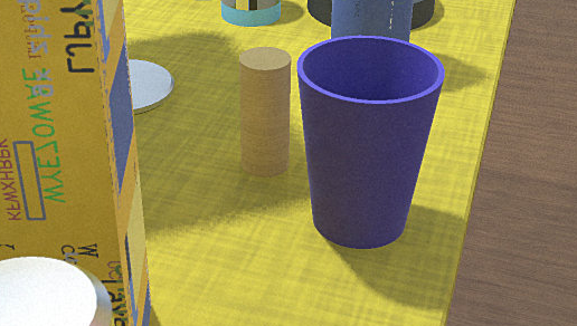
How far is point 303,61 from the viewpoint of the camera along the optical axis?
0.44 meters

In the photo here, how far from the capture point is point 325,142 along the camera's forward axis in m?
0.43

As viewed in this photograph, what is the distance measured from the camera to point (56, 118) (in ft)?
0.94

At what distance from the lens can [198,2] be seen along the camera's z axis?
74.3 centimetres

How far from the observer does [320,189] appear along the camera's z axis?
0.45 meters

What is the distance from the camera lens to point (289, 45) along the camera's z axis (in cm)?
67.4

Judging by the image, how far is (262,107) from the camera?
1.613 feet

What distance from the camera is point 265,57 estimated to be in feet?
1.61

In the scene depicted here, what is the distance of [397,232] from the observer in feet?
1.54
